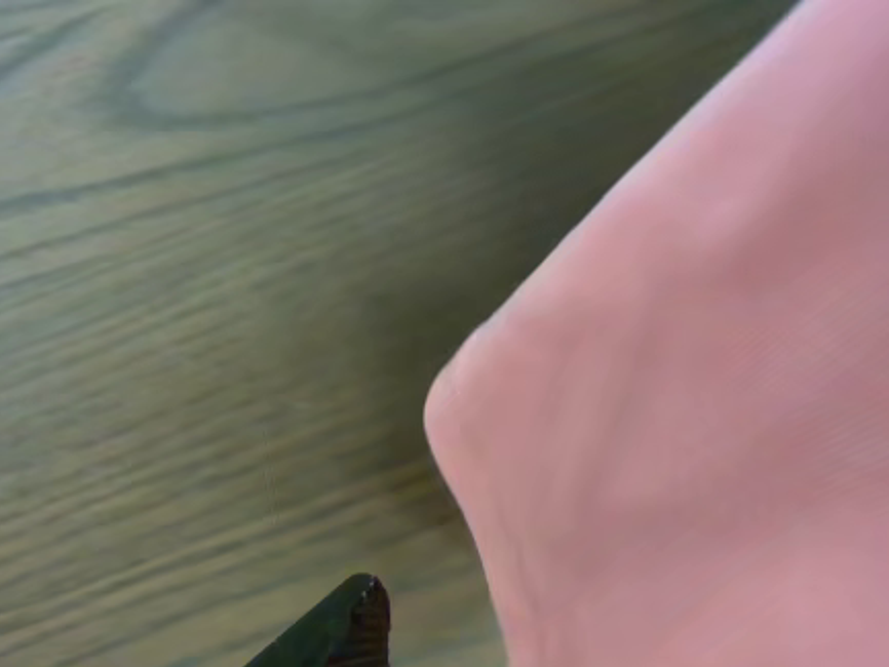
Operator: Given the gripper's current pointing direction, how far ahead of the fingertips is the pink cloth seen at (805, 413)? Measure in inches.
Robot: Approx. 3.4 in.
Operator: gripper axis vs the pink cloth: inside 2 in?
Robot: No
